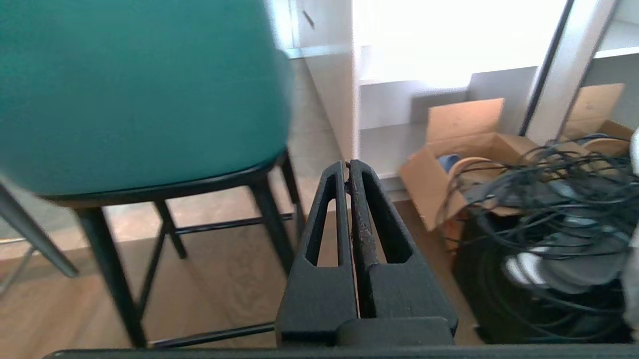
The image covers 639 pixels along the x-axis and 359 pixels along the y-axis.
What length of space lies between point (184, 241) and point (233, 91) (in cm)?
86.0

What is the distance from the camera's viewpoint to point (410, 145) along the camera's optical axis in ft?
4.01

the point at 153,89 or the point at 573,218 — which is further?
the point at 573,218

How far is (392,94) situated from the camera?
1.28 m

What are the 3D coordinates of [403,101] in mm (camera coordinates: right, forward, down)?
(334, 1310, -324)

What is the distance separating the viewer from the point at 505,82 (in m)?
1.09

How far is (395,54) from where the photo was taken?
40.64 inches

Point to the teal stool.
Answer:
[139, 89]

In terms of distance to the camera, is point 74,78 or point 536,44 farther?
point 536,44

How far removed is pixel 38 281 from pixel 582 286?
1374 mm

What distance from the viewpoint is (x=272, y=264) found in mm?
964

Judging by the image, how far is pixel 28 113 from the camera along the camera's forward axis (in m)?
0.31

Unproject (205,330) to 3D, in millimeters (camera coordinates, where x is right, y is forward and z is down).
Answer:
(-295, 815, 383)

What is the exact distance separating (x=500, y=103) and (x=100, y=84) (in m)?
1.03

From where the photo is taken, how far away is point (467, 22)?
1148 millimetres

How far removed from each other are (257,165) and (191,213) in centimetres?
84.4

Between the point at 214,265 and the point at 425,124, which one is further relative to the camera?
the point at 425,124

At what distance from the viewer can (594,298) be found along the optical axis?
0.55 meters
